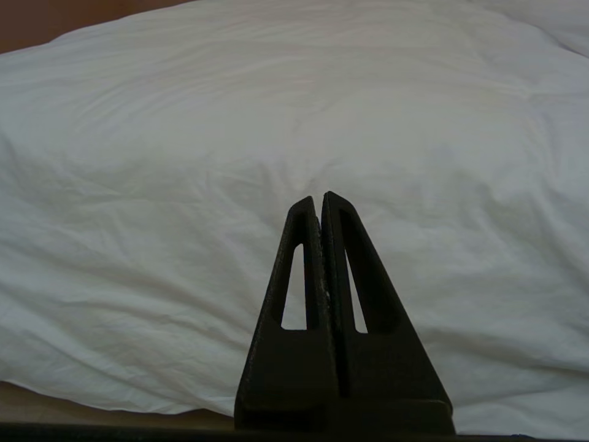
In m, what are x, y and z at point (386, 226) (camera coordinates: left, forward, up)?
(-0.107, 0.465, -0.007)

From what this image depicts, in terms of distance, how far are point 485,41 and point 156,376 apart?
94.3 centimetres

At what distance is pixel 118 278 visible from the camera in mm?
513

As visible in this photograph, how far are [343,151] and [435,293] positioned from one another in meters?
0.197

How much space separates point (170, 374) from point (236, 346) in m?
0.107

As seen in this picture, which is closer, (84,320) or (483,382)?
(483,382)

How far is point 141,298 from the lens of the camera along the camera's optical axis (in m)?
0.518

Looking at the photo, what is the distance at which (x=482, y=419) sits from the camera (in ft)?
1.607

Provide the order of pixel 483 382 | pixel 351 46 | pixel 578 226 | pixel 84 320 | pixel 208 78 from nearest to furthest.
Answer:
pixel 578 226
pixel 483 382
pixel 84 320
pixel 208 78
pixel 351 46

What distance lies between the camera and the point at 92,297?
52.3cm

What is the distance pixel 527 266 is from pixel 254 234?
1.023ft

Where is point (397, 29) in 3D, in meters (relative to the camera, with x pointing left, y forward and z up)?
(-0.263, 1.021, 0.488)

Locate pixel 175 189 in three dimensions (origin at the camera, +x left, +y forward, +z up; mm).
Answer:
(148, 490, 39)

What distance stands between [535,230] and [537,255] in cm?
2.8

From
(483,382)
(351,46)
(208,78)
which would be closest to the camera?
(483,382)

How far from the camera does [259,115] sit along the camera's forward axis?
0.533m

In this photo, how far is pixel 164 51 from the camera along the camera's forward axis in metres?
0.801

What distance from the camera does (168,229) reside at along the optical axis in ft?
1.620

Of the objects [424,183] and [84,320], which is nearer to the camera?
[424,183]

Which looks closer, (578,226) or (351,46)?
(578,226)

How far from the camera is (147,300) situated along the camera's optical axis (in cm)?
51.7

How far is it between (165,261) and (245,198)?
0.131 meters

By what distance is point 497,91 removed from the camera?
588 millimetres
